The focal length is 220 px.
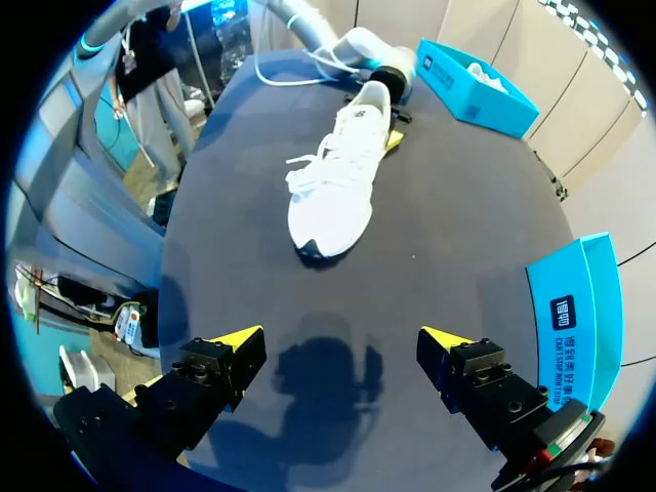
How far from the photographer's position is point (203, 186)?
31.8 centimetres

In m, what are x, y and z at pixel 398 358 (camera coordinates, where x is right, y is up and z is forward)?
(0.071, -0.136, 0.246)

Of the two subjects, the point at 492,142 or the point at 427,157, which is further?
the point at 492,142

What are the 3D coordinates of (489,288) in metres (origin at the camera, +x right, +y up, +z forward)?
(0.235, -0.058, 0.284)

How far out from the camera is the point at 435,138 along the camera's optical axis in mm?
392

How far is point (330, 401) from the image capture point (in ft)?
0.731

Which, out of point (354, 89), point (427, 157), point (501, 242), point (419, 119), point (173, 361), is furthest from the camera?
point (354, 89)

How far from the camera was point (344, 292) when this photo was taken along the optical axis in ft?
0.894

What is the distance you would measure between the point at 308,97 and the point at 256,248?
1.292ft

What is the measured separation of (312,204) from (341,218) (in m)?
0.038

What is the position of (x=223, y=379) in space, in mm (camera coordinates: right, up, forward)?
(-46, -50, 64)

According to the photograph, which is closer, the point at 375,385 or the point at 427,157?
the point at 375,385

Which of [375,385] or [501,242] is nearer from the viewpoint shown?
[375,385]

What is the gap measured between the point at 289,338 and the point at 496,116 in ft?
2.346

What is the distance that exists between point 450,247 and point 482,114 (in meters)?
0.436

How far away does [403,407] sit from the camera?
22.2cm

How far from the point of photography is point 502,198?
35.3 centimetres

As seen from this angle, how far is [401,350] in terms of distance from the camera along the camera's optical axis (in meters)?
0.250

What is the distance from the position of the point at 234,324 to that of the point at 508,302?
42.4 centimetres

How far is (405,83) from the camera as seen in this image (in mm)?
295

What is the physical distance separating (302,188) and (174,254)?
0.241m

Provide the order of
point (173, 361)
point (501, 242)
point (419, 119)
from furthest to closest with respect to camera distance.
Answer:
1. point (419, 119)
2. point (501, 242)
3. point (173, 361)

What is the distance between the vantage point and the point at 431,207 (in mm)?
326
